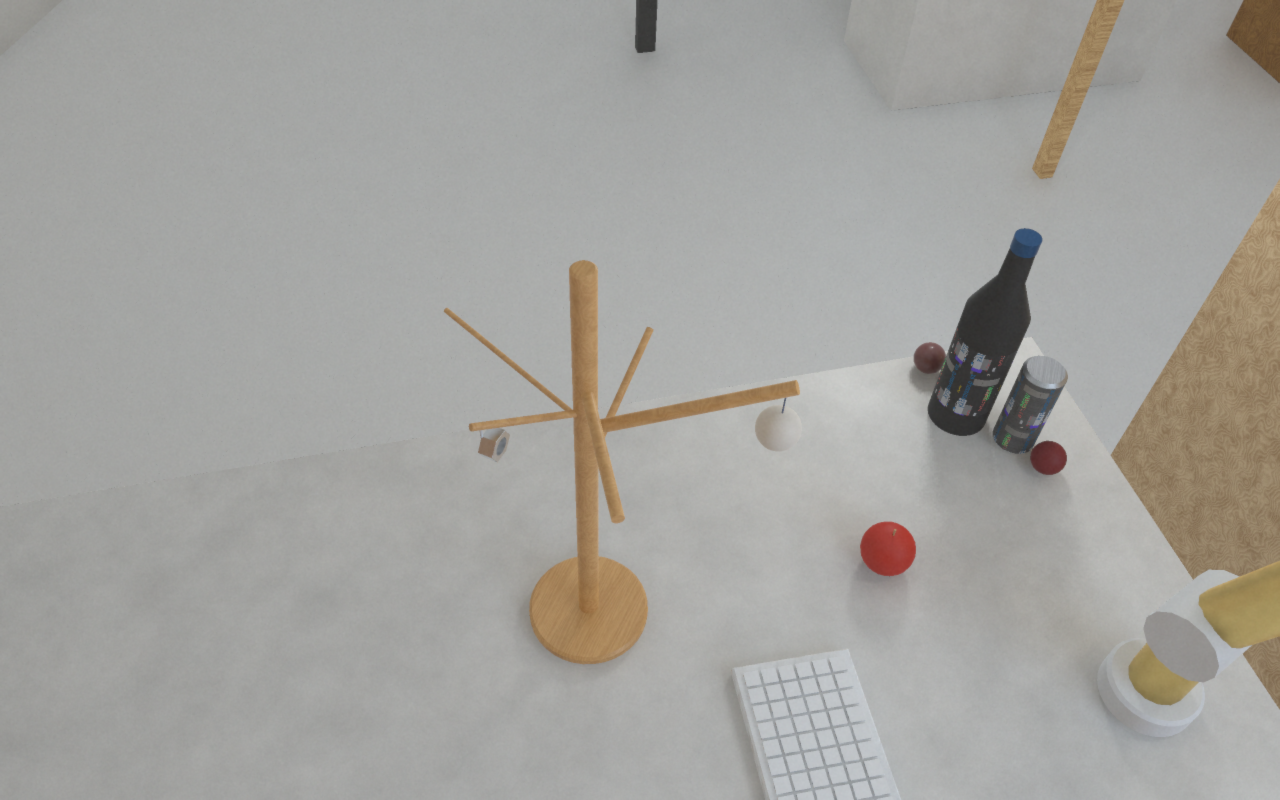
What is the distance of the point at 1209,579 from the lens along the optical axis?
1005 mm

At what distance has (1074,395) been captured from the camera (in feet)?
7.423

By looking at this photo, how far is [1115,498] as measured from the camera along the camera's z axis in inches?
50.61

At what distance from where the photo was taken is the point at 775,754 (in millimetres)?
1046

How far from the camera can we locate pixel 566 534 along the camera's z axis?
48.34 inches

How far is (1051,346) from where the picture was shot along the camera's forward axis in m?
2.357

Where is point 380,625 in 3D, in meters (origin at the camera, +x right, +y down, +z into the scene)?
(-0.285, 0.247, 1.144)

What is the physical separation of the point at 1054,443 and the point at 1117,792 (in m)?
0.417

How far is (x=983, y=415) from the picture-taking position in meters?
1.319

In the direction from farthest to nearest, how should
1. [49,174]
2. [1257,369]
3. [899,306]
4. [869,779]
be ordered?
1. [49,174]
2. [899,306]
3. [1257,369]
4. [869,779]

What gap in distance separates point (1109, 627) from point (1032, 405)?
0.268 meters

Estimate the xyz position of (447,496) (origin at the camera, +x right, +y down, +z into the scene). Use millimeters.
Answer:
(-232, 116, 1258)

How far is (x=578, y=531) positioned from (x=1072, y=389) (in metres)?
1.606

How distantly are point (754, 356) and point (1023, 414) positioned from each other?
1069mm

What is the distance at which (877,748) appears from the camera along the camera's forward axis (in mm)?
1056

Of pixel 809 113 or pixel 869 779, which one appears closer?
pixel 869 779

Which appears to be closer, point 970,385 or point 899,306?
point 970,385
